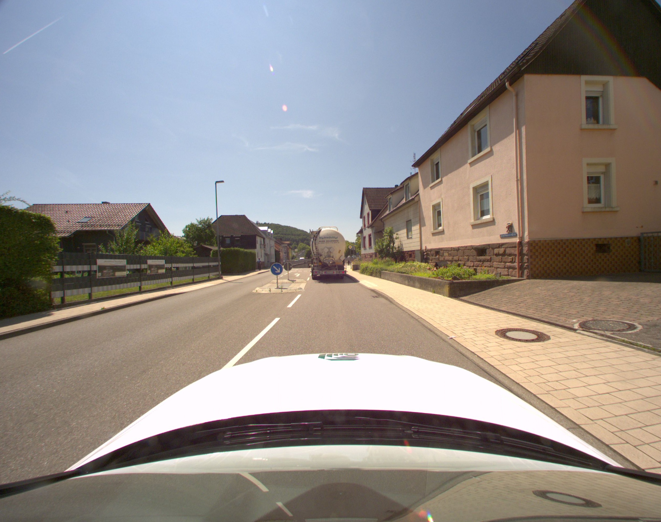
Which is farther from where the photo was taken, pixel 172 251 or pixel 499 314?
pixel 172 251

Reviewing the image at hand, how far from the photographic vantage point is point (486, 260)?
10.5 meters

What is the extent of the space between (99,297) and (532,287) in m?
15.1

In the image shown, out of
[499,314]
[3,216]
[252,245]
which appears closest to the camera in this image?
[499,314]

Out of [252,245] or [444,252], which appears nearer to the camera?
[444,252]

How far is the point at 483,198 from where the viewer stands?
11345mm

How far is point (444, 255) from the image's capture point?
1394cm

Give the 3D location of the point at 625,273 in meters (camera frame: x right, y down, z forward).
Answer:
(9.84, 0.46, 8.38)

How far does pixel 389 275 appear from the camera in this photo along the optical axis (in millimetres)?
14979

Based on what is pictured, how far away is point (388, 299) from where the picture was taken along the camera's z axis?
29.2 ft

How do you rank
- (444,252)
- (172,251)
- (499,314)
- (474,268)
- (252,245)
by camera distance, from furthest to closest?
(252,245)
(172,251)
(444,252)
(474,268)
(499,314)

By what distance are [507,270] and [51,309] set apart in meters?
15.3

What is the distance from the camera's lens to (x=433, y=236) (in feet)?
50.0

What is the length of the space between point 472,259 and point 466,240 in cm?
100

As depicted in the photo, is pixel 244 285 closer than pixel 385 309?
No

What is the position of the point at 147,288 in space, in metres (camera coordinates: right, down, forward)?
(-9.37, 1.43, 12.36)

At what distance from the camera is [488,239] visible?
34.5 feet

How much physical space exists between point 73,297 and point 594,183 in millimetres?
19349

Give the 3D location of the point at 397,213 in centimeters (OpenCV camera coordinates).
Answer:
(538, -385, 2122)

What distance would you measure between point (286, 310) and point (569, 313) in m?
6.76

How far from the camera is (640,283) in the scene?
6.35 metres

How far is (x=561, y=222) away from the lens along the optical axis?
340 inches

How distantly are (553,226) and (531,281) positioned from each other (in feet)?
7.31
